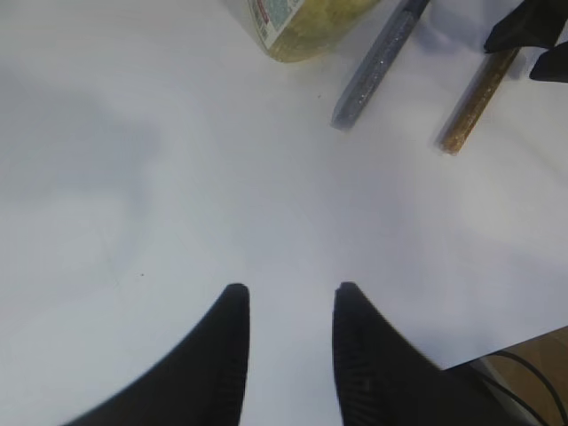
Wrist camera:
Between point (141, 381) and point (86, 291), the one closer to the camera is point (141, 381).
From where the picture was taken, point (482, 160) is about 0.346 m away.
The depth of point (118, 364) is 0.293 m.
